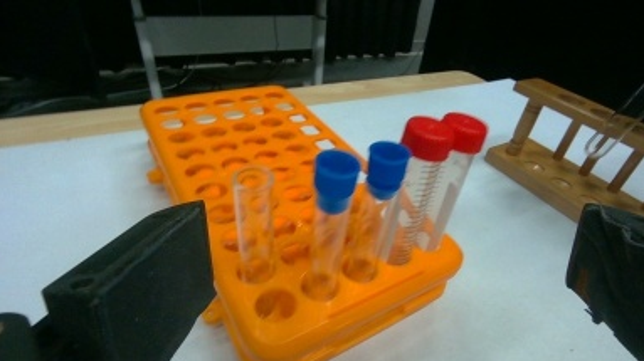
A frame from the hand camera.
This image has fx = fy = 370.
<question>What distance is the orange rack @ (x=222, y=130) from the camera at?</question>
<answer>It's roughly 272 mm from the lens.</answer>
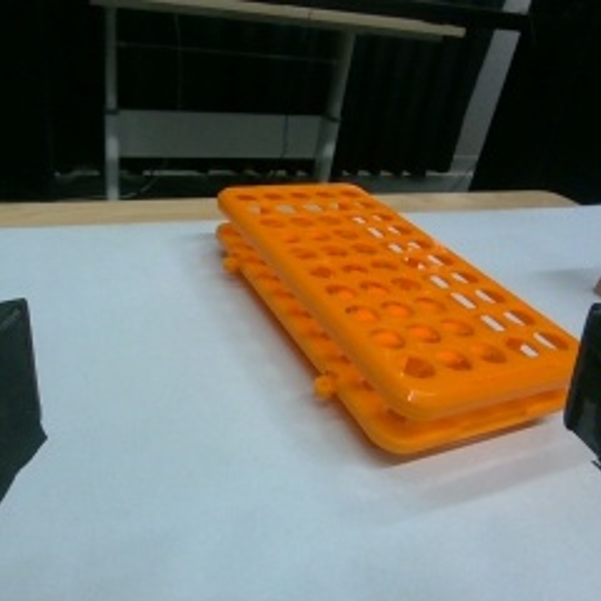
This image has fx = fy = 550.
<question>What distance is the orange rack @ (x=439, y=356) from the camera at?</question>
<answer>It's roughly 259 mm from the lens.</answer>
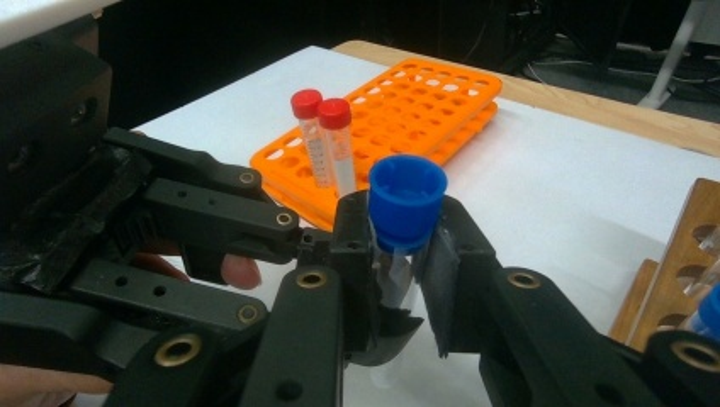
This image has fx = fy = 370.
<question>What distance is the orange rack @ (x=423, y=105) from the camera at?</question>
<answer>It's roughly 360 mm from the lens.</answer>
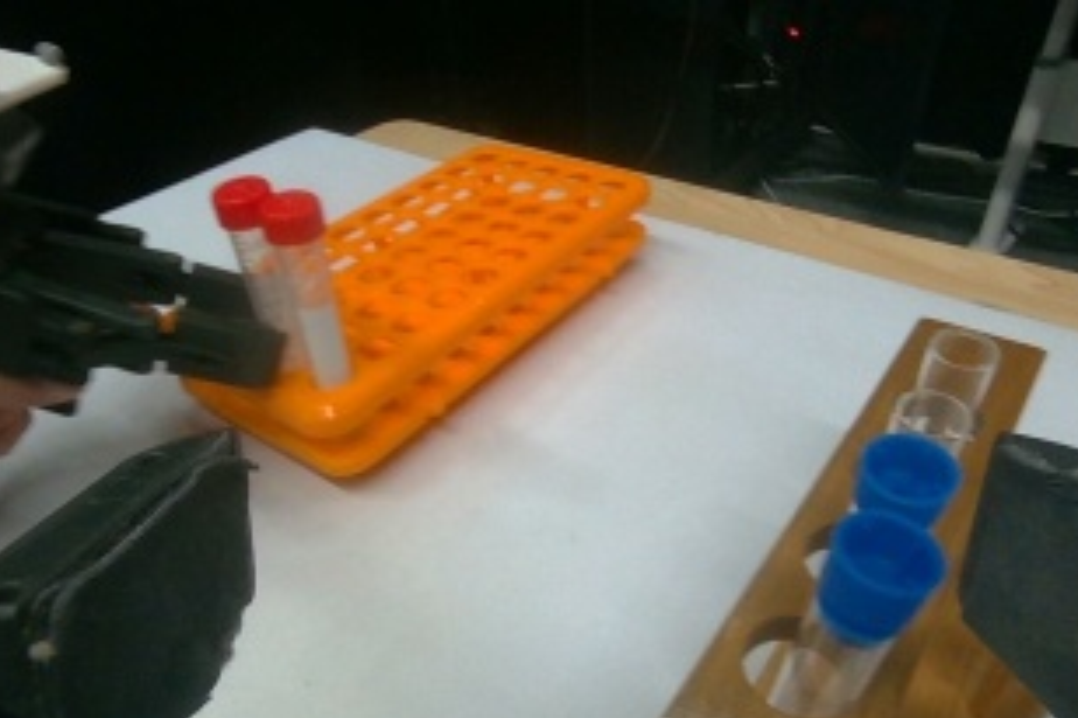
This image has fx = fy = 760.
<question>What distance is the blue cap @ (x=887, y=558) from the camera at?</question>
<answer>It's roughly 120 mm from the lens.</answer>
